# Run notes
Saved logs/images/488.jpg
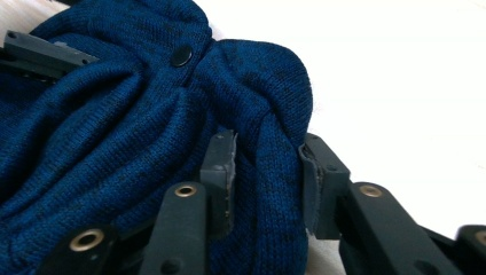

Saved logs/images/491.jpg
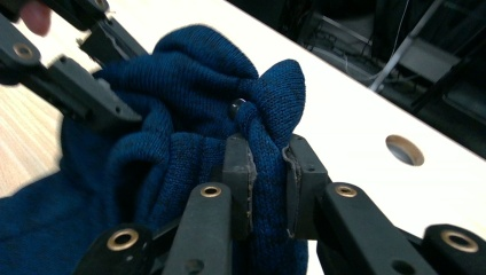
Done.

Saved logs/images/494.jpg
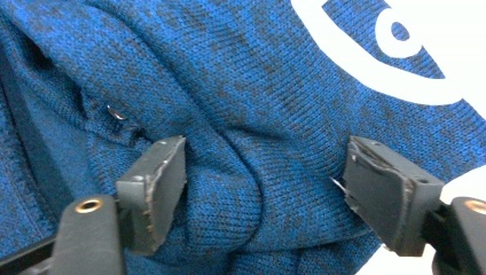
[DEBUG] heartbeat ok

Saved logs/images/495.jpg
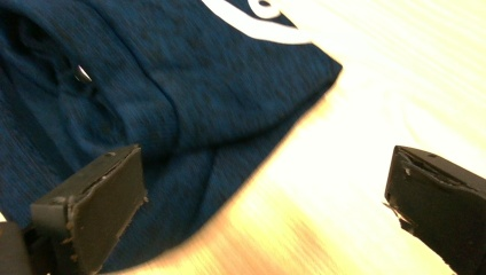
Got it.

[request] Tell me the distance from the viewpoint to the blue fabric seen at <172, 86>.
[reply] Looks like 15.1 cm.
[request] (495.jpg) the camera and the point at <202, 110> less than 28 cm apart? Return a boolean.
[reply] true
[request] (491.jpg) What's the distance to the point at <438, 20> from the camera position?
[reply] About 127.3 cm from the camera.
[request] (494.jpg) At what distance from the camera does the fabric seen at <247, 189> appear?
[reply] Approximately 8.8 cm.
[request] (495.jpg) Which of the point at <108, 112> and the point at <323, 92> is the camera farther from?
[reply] The point at <323, 92>, it's more distant.
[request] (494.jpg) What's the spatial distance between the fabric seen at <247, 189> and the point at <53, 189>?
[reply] It comes to 7.8 cm.
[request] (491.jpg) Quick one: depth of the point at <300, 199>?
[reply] Somewhere near 7.6 cm.
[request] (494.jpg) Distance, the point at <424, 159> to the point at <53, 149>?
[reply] My estimate is 14.7 cm.
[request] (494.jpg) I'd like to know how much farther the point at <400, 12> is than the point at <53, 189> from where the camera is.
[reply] That's about 4.4 cm.
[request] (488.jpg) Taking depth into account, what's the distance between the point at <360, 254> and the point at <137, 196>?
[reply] Around 7.4 cm.
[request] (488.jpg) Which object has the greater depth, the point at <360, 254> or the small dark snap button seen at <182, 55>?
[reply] The small dark snap button seen at <182, 55> is more distant.
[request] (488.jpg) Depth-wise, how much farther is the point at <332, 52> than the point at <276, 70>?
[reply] About 4.4 cm further away.
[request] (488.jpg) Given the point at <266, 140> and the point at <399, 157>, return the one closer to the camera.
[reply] The point at <266, 140>, it seems.
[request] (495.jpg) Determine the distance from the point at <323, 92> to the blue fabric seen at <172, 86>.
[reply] ~9.9 cm
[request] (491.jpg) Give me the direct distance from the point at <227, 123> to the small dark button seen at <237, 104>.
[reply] Just about 1.2 cm.
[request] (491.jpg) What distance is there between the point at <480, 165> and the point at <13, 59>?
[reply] Approximately 46.7 cm.
